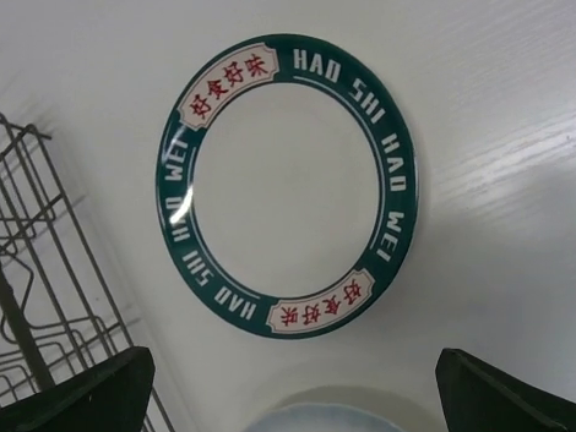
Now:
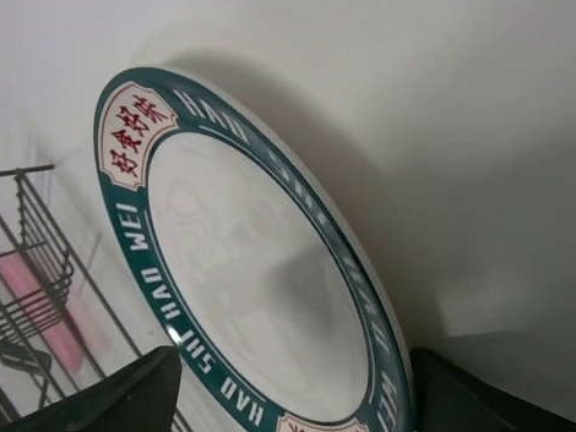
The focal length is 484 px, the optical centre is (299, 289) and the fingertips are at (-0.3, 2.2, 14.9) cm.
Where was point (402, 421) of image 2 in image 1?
[404, 234]
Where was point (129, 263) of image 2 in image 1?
[158, 190]
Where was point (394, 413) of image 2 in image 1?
[396, 235]
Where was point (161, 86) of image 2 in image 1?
[285, 47]
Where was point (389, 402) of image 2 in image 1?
[392, 231]
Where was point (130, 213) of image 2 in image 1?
[180, 148]
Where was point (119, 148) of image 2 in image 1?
[204, 94]
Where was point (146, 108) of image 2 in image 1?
[254, 64]
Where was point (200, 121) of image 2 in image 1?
[298, 73]
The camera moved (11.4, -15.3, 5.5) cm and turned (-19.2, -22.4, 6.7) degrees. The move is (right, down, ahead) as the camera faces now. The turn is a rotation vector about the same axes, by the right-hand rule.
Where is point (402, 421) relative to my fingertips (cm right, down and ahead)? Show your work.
In image 1: (404, 234)
Lens distortion: small
Without the rotation = (404, 234) rotated by (19.2, 22.4, -6.7) degrees = (642, -7)
Disparity in y = -7 - 421 = -428 px
Pixels from centre = -7 - 289 = -296 px
Depth = (focal length × move down - pixels from centre × move ahead) / disparity = (484 × (-15.3) - (-296) × 5.5) / (-428) = (-7405.2 - (-1628)) / (-428) = -5777.2 / (-428) = 13.5 cm
Right of the camera = (x - centre x) × depth / focal length = (402 - 299) × 13.5 / 484 = 2.9 cm
Down from the camera = (y - centre y) × depth / focal length = (421 - 289) × 13.5 / 484 = 3.7 cm
From the fingertips = (right, down, depth) - fingertips = (2.9, 3.7, 13.5) - (-0.3, 2.2, 14.9) = (3.2, 1.5, -1.4) cm
Is that point where the fingertips would close? maybe
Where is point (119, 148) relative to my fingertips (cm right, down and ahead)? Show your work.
In image 1: (204, 94)
Lens distortion: small
Without the rotation = (204, 94) rotated by (19.2, 22.4, -6.7) degrees = (359, -127)
Disparity in y = -127 - 148 = -275 px
Pixels from centre = -127 - 289 = -416 px
Depth = (focal length × move down - pixels from centre × move ahead) / disparity = (484 × (-15.3) - (-416) × 5.5) / (-275) = (-7405.2 - (-2288)) / (-275) = -5117.2 / (-275) = 18.6 cm
Right of the camera = (x - centre x) × depth / focal length = (119 - 299) × 18.6 / 484 = -6.9 cm
Down from the camera = (y - centre y) × depth / focal length = (148 - 289) × 18.6 / 484 = -5.4 cm
From the fingertips = (right, down, depth) - fingertips = (-6.9, -5.4, 18.6) - (-0.3, 2.2, 14.9) = (-6.6, -7.6, 3.7) cm
Is that point where the fingertips would close? no
